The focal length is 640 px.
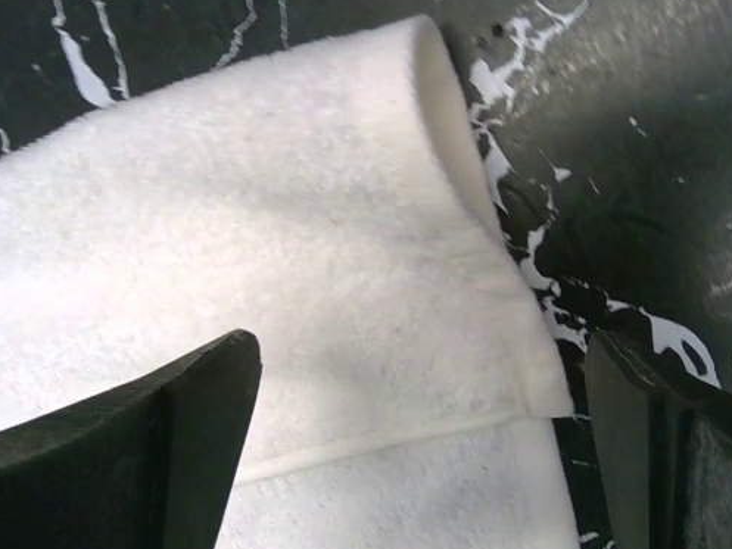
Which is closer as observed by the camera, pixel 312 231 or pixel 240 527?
pixel 312 231

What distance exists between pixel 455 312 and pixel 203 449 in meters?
0.077

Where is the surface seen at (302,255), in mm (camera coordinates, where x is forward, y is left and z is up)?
(184, 17, 5)

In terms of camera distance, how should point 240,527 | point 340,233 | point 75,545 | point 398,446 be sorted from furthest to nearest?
point 240,527
point 398,446
point 340,233
point 75,545

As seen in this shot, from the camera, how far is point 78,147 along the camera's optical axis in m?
0.196

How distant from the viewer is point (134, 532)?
0.320 feet

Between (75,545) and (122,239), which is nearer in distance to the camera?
(75,545)

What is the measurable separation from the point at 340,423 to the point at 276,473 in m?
0.033

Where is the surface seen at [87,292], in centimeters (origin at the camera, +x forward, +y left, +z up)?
(21.6, 8.7, -0.6)

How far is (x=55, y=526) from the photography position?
0.079 m

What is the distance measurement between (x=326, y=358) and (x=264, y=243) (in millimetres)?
37

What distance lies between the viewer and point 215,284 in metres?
0.197

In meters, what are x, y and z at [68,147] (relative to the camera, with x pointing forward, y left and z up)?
(0.199, 0.086, 0.037)

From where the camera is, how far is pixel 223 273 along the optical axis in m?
0.194

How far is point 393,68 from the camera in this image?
145 millimetres

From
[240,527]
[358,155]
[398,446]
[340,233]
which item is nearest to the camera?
[358,155]

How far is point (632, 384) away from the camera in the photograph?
10.9cm

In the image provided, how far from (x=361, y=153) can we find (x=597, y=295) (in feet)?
0.242

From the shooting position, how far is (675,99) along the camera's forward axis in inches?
5.87

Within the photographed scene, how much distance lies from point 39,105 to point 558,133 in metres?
0.164

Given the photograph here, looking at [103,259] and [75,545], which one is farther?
[103,259]

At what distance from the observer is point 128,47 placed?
202 mm

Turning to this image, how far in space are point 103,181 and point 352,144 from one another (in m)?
0.084
